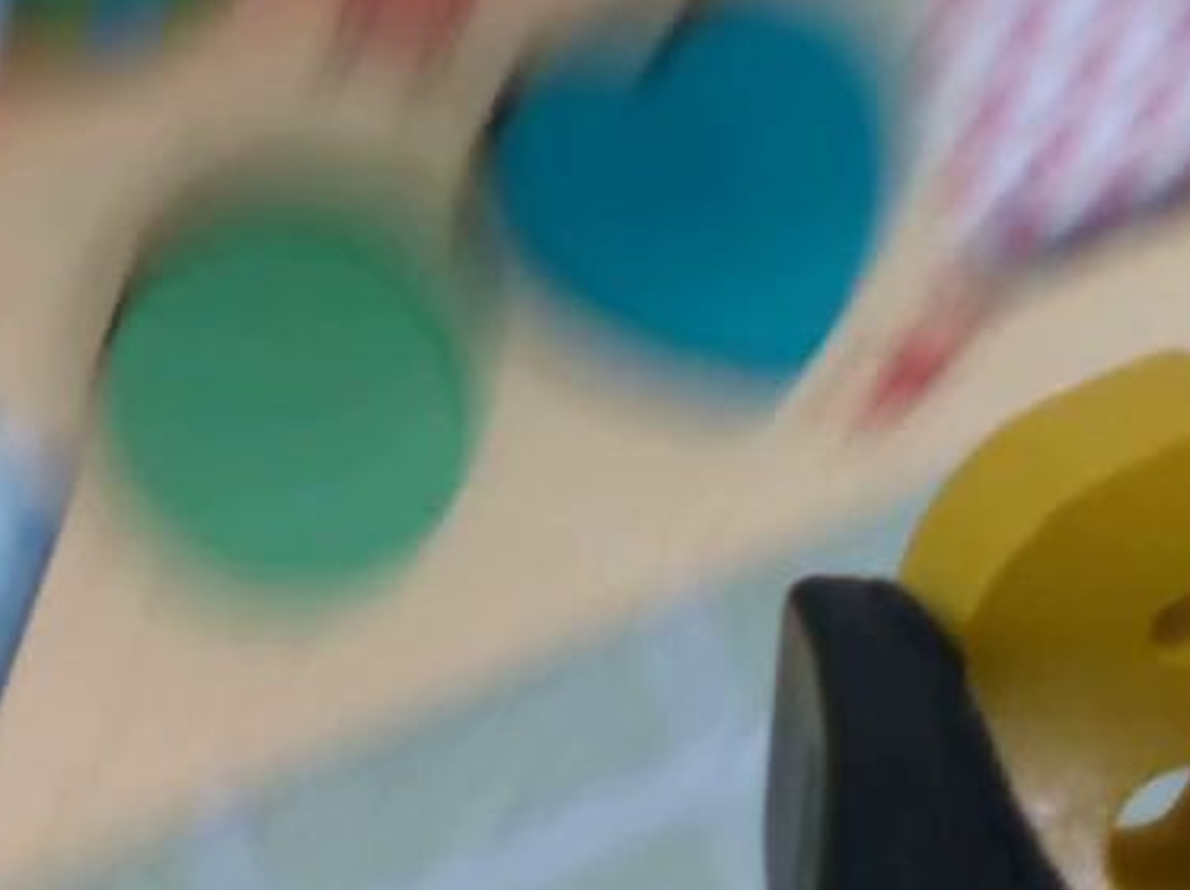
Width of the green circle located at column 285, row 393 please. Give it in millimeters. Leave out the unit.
36
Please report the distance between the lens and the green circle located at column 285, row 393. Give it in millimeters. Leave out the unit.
191
